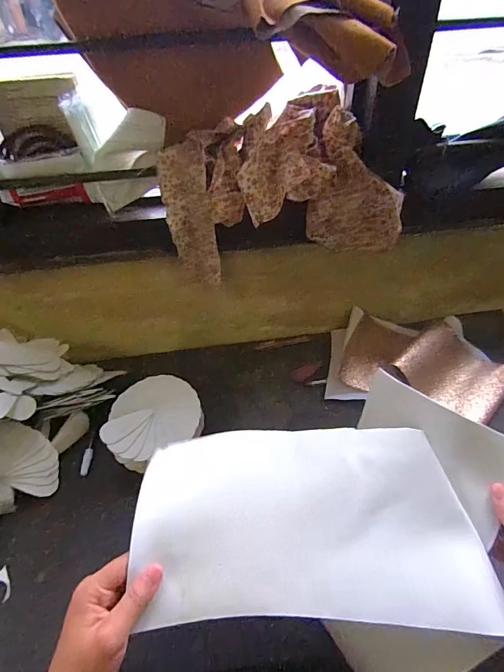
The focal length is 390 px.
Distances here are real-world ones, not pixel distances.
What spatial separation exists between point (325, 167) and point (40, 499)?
0.55 m

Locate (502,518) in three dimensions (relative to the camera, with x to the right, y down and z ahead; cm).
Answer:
(22.1, 16.1, 34.3)

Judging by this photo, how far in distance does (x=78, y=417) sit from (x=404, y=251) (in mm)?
560

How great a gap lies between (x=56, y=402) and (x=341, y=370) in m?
0.42

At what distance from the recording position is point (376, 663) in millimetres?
341

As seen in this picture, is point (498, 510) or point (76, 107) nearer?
point (498, 510)

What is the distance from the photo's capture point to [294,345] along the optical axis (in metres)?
0.68

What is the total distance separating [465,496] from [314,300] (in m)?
0.39

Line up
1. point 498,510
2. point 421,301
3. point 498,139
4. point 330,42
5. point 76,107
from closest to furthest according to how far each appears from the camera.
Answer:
point 498,510, point 330,42, point 76,107, point 498,139, point 421,301

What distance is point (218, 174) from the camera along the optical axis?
1.565 ft

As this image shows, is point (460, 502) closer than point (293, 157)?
Yes

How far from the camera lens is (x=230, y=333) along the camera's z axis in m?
0.68

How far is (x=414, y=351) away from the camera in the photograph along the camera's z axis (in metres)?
0.58

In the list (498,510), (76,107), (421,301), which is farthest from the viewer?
(421,301)

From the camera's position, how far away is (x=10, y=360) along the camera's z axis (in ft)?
1.72

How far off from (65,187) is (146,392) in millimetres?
307

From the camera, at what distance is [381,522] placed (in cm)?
34.9

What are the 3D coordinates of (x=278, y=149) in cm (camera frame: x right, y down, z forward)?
(3.4, -23.4, 48.6)

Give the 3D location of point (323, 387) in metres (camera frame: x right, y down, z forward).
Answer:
(0.113, 0.081, 0.610)

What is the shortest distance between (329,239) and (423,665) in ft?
1.65

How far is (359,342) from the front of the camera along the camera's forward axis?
0.65 metres

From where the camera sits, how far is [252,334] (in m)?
0.69

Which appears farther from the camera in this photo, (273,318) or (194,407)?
(273,318)
